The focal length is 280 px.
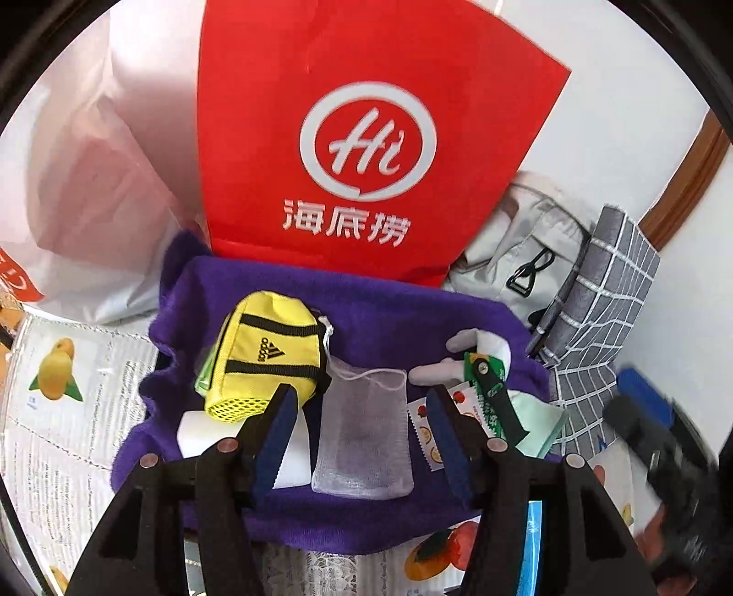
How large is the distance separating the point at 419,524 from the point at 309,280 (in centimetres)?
21.0

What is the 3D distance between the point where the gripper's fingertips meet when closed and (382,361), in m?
0.12

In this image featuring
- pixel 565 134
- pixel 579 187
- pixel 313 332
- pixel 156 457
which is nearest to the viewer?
pixel 156 457

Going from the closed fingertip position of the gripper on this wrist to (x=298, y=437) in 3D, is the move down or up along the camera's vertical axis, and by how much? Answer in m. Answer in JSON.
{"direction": "down", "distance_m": 0.034}

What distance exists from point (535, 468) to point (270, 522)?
0.15 metres

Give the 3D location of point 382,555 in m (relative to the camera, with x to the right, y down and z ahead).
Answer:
(0.016, 0.183, 0.160)

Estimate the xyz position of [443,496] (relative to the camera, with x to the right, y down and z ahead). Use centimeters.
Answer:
(6.7, 14.6, 19.2)

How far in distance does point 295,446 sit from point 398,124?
0.655 feet

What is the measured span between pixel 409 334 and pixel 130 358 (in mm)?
262

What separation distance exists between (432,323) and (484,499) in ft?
0.74

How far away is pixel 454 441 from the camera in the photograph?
8.2cm

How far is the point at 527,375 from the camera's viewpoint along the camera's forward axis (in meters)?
0.25

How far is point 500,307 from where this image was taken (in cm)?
28.4

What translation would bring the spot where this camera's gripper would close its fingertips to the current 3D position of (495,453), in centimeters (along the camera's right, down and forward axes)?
(4.0, 0.5, -6.1)

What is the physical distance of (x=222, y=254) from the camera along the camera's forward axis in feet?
0.73

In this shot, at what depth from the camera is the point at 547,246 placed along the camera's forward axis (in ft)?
0.78

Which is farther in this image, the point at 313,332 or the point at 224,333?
the point at 313,332

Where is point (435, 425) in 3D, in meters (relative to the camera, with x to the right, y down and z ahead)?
(0.029, 0.042, 0.104)

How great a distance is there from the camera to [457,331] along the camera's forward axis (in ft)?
0.92

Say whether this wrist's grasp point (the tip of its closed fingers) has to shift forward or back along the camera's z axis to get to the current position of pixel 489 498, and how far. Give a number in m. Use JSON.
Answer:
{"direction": "back", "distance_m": 0.072}

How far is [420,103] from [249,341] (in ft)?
0.61

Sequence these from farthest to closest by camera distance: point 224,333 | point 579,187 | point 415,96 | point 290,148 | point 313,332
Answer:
point 579,187 > point 313,332 > point 224,333 > point 290,148 > point 415,96

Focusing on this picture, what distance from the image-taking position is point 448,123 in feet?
0.45

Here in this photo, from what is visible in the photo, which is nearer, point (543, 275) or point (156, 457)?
point (156, 457)

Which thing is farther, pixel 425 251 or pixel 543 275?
pixel 543 275

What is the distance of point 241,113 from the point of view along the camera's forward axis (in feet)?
0.40

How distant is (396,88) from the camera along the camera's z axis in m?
0.12
